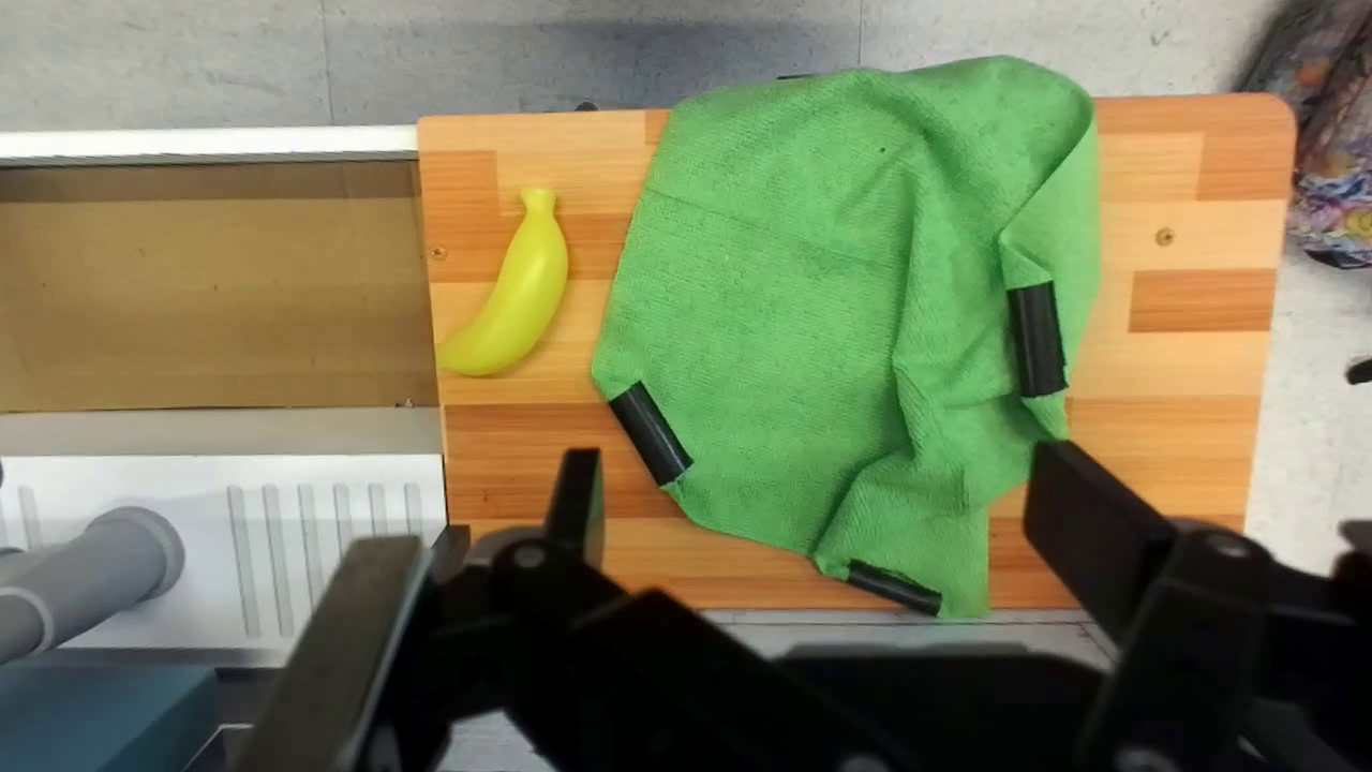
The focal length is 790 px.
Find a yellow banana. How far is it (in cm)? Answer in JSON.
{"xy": [515, 290], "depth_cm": 34.8}
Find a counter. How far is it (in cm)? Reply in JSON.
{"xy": [1168, 354], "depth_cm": 35.9}
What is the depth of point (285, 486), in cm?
40.2
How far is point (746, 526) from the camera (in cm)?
37.6
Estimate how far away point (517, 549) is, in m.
0.114
